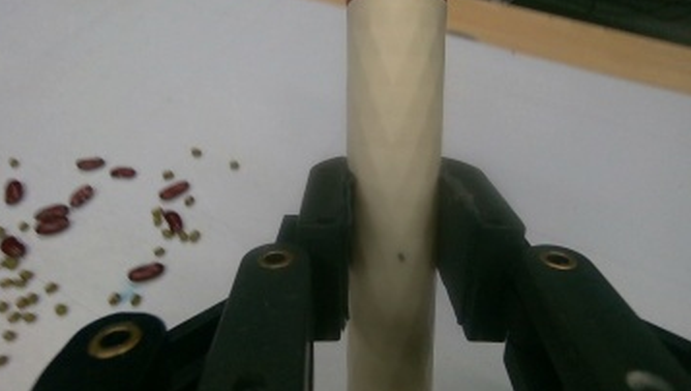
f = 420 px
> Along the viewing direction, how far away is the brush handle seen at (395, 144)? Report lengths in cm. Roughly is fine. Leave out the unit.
9
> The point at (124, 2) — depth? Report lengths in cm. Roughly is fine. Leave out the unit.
36
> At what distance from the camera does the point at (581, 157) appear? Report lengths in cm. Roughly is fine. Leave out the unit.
25
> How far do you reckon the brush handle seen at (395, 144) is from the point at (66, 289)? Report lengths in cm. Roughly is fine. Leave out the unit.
20
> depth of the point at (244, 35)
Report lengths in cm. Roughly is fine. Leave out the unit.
33
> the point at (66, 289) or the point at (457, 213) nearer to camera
point at (457, 213)
